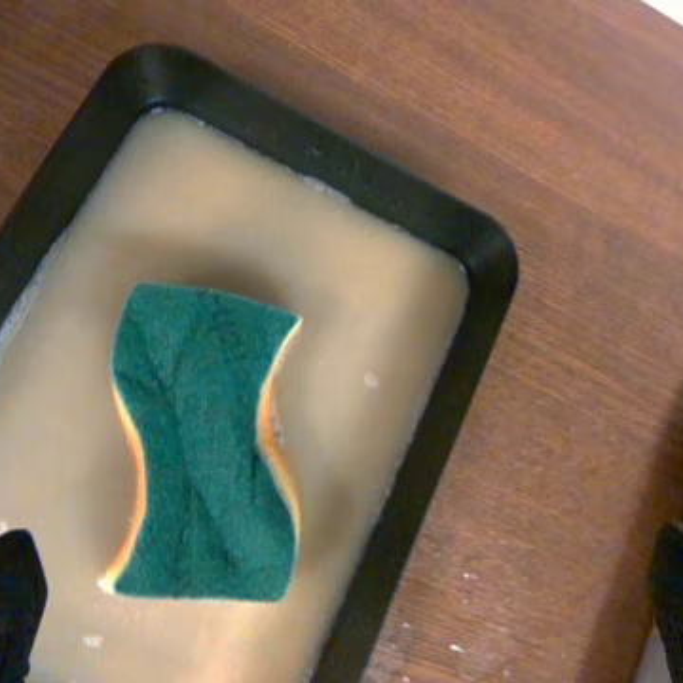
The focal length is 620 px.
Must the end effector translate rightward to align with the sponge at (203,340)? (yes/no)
no
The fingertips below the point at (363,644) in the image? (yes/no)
no
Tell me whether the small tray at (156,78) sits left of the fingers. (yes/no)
yes
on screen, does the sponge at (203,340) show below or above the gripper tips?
above
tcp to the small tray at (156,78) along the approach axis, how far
9 inches
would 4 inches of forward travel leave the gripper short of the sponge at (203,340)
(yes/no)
yes
